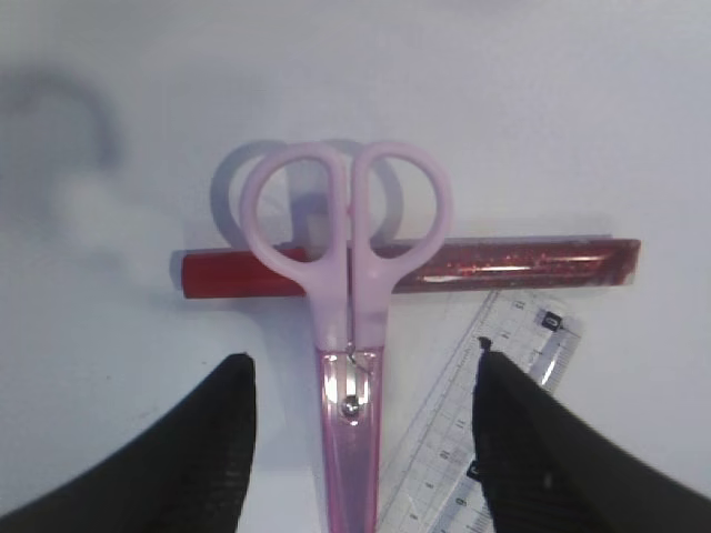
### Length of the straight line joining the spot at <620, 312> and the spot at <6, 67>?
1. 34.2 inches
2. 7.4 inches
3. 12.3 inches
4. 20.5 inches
2

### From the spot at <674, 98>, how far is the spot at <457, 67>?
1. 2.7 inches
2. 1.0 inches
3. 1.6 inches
1

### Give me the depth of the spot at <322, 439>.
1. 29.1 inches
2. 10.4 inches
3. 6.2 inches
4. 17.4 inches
3

